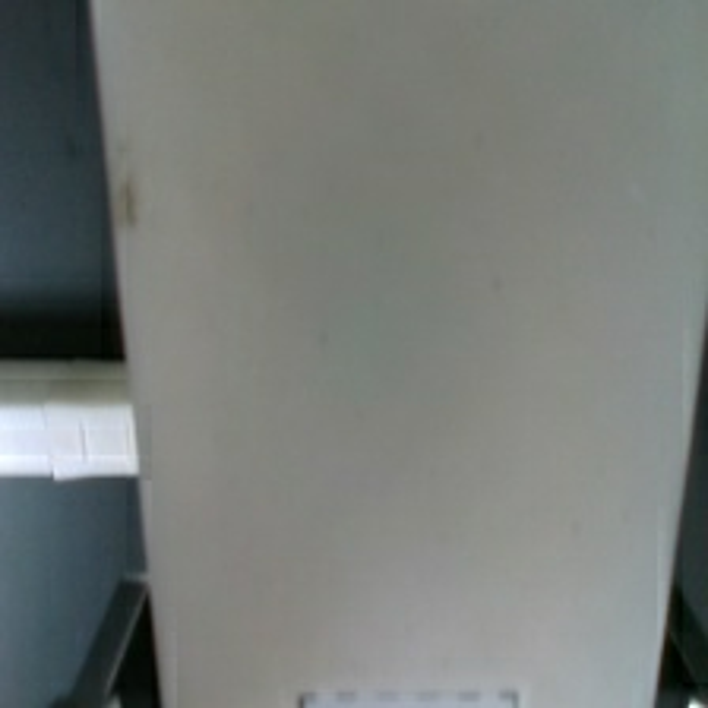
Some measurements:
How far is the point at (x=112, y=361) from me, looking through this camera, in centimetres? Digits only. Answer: 24.9
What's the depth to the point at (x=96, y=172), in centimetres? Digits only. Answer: 23.0
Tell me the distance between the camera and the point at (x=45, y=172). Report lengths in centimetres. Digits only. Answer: 22.9
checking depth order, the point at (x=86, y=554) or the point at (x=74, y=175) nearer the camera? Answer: point at (x=74, y=175)
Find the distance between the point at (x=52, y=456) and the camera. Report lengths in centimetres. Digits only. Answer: 23.2
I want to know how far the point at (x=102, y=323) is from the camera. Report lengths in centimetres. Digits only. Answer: 24.5
